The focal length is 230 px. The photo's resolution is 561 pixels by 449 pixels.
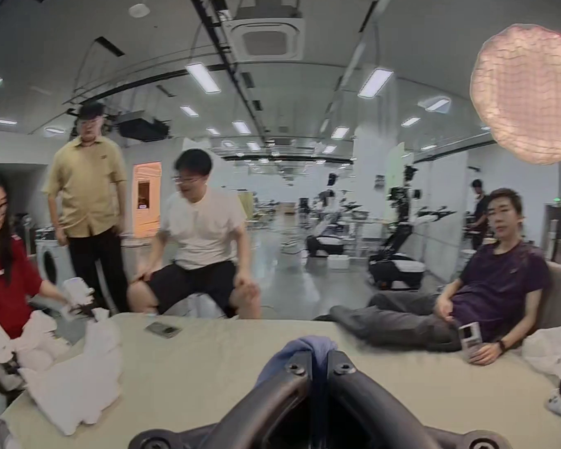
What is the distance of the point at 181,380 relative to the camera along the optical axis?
1.892 ft

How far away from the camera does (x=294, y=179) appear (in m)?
7.259

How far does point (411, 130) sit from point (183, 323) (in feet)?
25.312

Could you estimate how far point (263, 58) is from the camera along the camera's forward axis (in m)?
3.096

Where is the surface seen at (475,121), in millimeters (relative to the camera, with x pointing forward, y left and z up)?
(5231, -6036, 3621)

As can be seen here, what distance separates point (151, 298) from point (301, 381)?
4.477 ft

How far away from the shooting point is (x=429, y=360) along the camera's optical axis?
59.5 centimetres

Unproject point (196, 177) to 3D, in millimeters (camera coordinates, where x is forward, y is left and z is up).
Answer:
(1187, 450, 253)

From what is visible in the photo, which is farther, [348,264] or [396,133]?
[396,133]

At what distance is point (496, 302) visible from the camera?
2.026ft

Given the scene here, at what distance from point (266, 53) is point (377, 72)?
191.1 cm

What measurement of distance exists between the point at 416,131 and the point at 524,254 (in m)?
7.194

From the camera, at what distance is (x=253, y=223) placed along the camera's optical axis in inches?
286.97

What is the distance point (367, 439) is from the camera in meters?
0.049

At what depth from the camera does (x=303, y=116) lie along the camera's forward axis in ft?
23.614

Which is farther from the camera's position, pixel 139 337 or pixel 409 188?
pixel 409 188

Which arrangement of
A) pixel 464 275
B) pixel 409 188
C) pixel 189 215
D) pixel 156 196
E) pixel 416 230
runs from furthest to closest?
pixel 156 196
pixel 416 230
pixel 409 188
pixel 189 215
pixel 464 275

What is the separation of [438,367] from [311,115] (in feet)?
25.562

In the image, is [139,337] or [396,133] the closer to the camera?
[139,337]

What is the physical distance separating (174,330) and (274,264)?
2.890 meters

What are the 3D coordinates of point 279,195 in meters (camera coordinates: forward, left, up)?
(7.312, 0.057, 0.897)

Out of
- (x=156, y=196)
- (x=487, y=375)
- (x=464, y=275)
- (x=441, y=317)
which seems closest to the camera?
(x=487, y=375)

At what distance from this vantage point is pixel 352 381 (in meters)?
0.068
